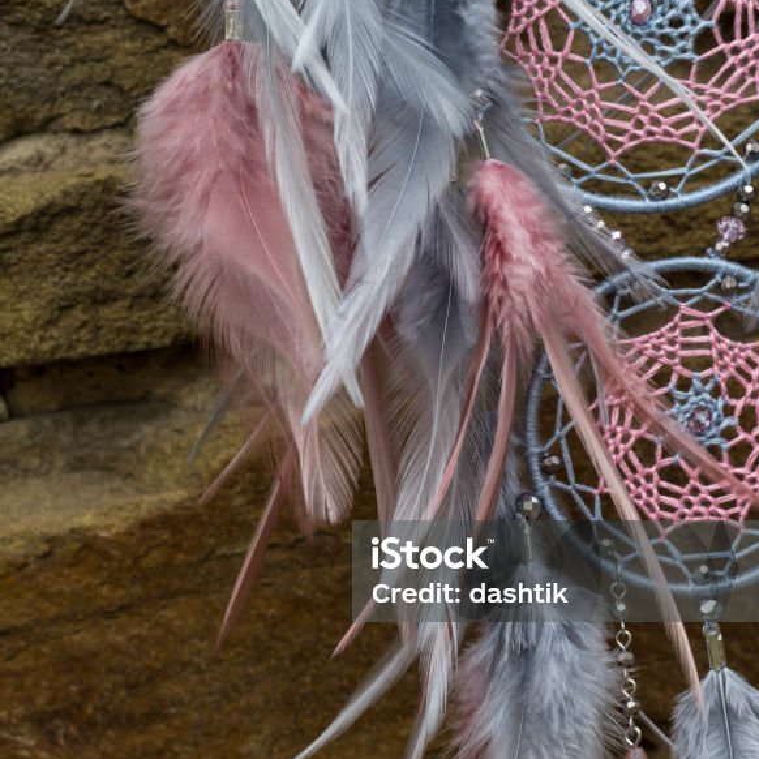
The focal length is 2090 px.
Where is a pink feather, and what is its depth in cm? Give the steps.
Position in the image: (248, 270)
Edges: (205, 54), (309, 526)
Size in the image = √((309 − 205)² + (526 − 54)²) = 483 px
Real size ≈ 11.7 cm
Distance = focal length × real size ÷ size in the image = 2090 × 11.7 ÷ 483 = 50.6 cm
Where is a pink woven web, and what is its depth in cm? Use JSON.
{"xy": [681, 20], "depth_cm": 54.1}
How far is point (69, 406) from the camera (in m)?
0.601
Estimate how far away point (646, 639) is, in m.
0.613
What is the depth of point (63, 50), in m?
0.580
